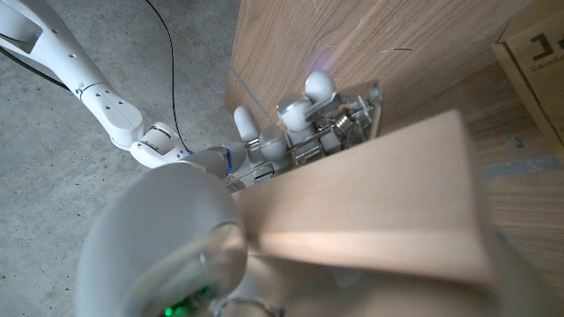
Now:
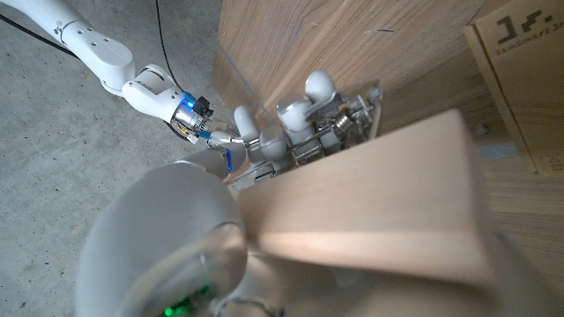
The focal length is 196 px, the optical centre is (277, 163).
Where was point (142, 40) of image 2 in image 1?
[158, 68]
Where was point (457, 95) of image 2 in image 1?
[484, 109]
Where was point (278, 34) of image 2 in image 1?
[291, 57]
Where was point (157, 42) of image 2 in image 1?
[172, 69]
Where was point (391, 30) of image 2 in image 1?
[409, 48]
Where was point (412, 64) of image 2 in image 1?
[433, 80]
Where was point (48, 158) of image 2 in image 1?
[71, 183]
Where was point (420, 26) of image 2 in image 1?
[440, 44]
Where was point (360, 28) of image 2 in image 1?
[376, 48]
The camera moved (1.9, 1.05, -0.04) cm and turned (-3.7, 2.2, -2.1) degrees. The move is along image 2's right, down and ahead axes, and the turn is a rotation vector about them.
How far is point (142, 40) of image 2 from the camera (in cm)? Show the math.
In image 1: (158, 68)
Lens distortion: small, but non-square pixels can throw off triangulation
Depth by eye ~ 70.4 cm
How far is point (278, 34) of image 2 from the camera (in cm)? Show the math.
In image 1: (291, 57)
Lens distortion: small, but non-square pixels can throw off triangulation
Depth by eye ~ 38.6 cm
